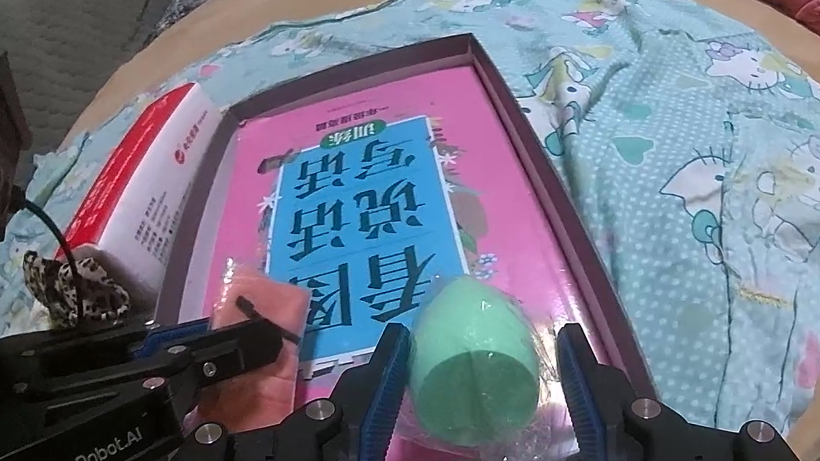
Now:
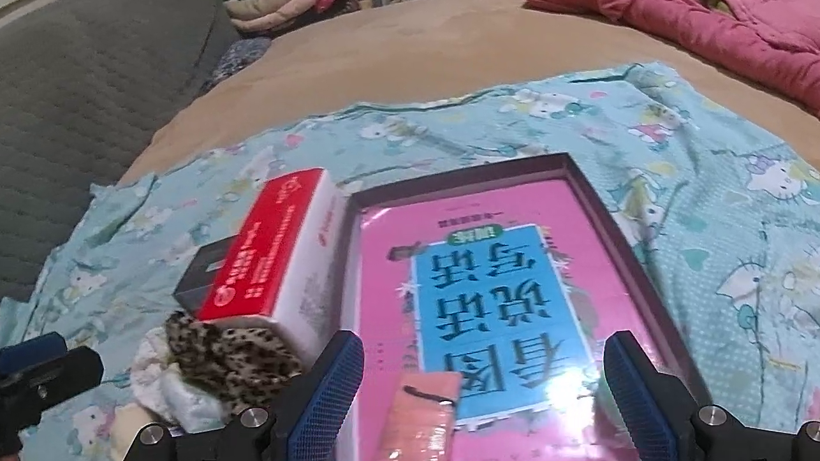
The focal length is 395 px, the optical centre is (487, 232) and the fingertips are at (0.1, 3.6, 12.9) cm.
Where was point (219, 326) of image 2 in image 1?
[61, 261]
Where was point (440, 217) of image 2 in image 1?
[319, 119]
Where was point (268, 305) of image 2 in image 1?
[98, 231]
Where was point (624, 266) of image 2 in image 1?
[528, 158]
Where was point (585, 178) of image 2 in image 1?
[489, 59]
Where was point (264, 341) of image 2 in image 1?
[90, 272]
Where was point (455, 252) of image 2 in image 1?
[326, 155]
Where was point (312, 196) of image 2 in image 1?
[173, 111]
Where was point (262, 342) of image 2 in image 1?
[88, 273]
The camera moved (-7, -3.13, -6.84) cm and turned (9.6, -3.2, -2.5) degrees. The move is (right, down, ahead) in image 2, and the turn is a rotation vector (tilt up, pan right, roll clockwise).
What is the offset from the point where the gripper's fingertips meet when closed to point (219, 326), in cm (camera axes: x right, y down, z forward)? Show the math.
In image 1: (61, 261)
Lens distortion: too large to triangulate
Depth by eye ≈ 20.6 cm
Right of the camera ≈ -17.3 cm
Down from the camera ≈ 6.1 cm
From the fingertips = (right, down, depth) - fingertips = (-17.3, 6.1, 20.6) - (0.1, 3.6, 12.9) = (-17.4, 2.5, 7.7) cm
Between the fingers? no
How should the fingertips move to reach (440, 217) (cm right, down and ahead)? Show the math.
In image 1: (319, 119)
Lens distortion: too large to triangulate
Depth by eye ≈ 37.3 cm
Right of the camera = (x - centre x) · depth / focal length = (440 - 487) · 37.3 / 395 = -4.4 cm
Down from the camera = (y - centre y) · depth / focal length = (217 - 232) · 37.3 / 395 = -1.4 cm
From the fingertips = (right, down, depth) - fingertips = (-4.4, -1.4, 37.3) - (0.1, 3.6, 12.9) = (-4.5, -5.0, 24.4) cm
Between the fingers? no
